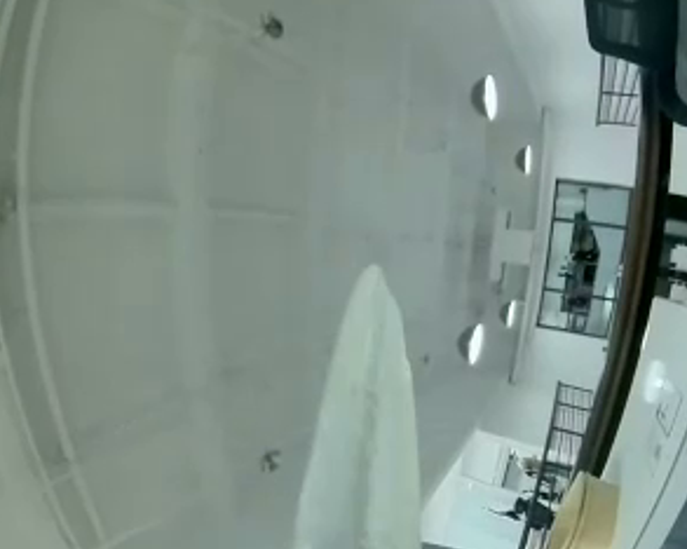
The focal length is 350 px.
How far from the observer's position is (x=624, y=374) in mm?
603

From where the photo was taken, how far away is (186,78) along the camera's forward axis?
2.477 metres

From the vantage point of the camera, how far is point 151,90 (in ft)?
7.512

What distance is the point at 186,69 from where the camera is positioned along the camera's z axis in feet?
8.097

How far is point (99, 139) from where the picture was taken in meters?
2.050

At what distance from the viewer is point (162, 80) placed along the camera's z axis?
234.4cm

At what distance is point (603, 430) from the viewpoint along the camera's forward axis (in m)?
0.634

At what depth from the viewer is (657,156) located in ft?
1.999
